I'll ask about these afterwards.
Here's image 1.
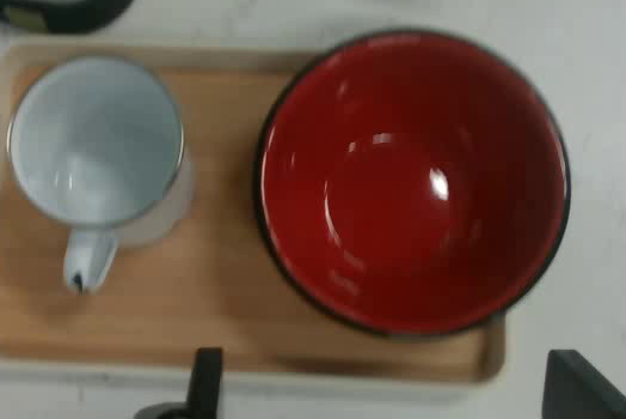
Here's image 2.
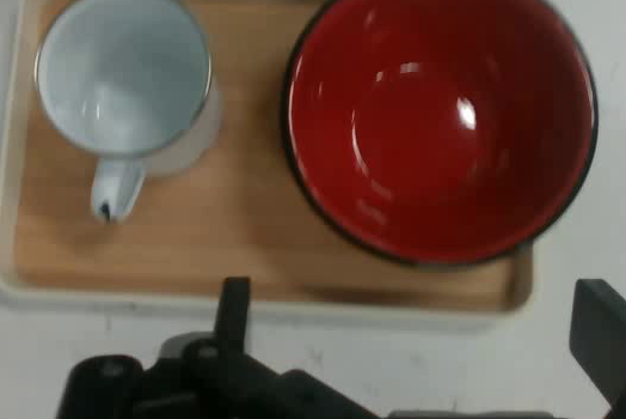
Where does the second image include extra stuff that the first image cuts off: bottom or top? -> bottom
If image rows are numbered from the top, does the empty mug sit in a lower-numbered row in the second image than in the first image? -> yes
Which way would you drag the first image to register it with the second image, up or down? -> up
